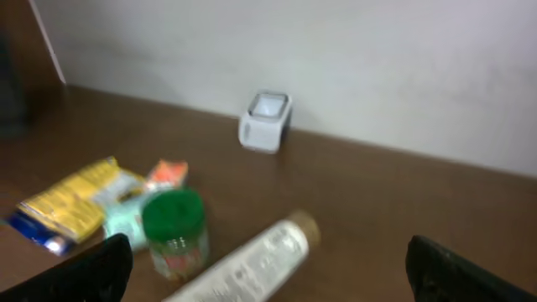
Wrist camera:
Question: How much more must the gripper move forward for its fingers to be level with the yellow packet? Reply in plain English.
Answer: 9.7 inches in the pointing direction.

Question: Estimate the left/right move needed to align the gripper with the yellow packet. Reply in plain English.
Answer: Just about 11.3 inches left.

